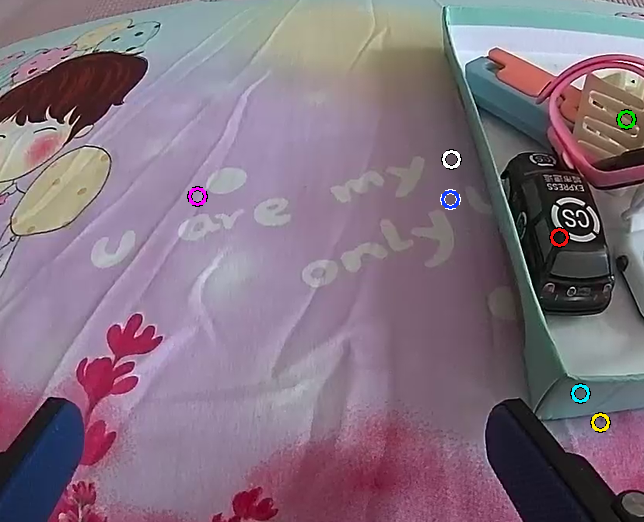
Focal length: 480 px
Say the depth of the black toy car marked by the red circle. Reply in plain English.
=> Around 5.4 inches.
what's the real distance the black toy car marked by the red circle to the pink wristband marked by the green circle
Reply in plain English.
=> Close to 2.6 inches.
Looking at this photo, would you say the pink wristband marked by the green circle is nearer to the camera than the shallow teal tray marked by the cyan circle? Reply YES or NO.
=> NO
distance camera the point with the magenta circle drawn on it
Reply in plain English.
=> I'd say 8.3 inches.
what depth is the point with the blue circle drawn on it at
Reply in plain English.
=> The point with the blue circle drawn on it sits about 7.6 inches away.
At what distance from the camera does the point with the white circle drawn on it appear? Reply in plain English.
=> Around 8.2 inches.
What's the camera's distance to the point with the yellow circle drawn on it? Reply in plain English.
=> Its depth is about 4.9 inches.
